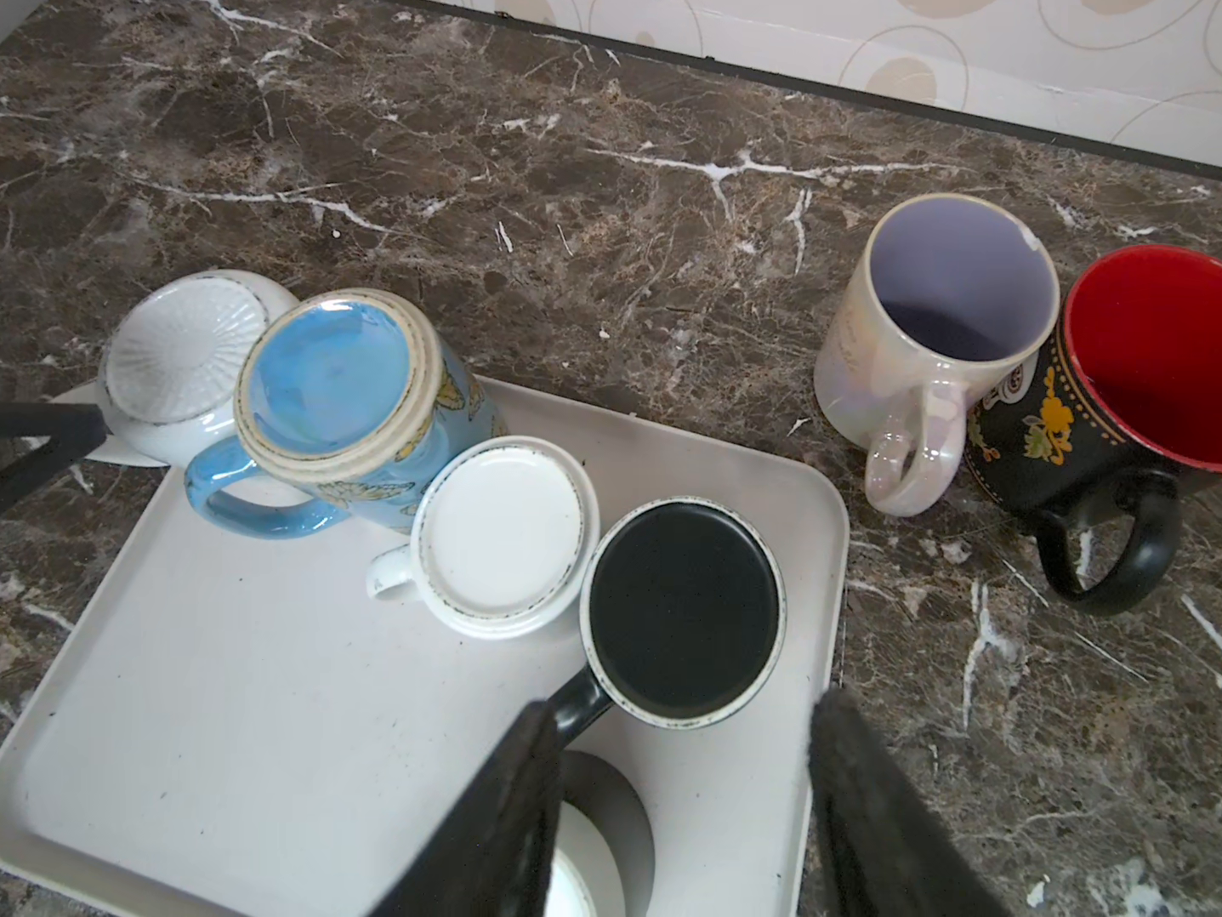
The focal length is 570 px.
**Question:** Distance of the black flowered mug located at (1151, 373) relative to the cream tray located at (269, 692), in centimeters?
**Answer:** ~49.5 centimeters

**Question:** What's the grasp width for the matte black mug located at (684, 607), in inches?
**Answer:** Just about 3.0 inches.

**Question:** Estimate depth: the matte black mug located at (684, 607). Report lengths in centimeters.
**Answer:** The matte black mug located at (684, 607) sits about 21.8 centimeters away.

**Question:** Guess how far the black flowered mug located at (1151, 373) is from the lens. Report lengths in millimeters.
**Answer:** Close to 312 millimeters.

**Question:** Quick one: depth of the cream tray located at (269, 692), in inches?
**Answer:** The cream tray located at (269, 692) sits about 11.5 inches away.

